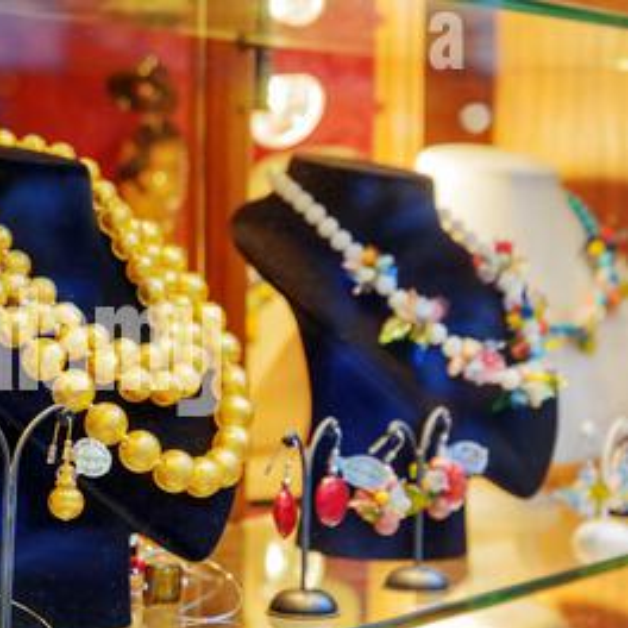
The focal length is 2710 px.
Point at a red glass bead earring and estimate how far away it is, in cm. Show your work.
Position in the image: (284, 507)
Edge pixels: (284, 536), (286, 467)
Size in the image = sqrt((286 - 284)^2 + (536 - 467)^2) = 69 px
Physical size ≈ 2.9 cm
Distance from the camera = focal length * physical size / size in the image = 2710 * 2.9 / 69 = 113.9 cm
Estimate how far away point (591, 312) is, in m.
1.330
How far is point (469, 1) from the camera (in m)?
1.214
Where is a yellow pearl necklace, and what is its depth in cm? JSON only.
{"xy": [60, 329], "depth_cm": 103.7}
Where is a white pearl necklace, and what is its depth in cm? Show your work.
Position in the image: (434, 310)
Edge pixels: (272, 186), (560, 384)
Size in the image = sqrt((560 - 272)^2 + (384 - 186)^2) = 349 px
Physical size ≈ 15.8 cm
Distance from the camera = focal length * physical size / size in the image = 2710 * 15.8 / 349 = 122.7 cm
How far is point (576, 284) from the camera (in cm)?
133.5
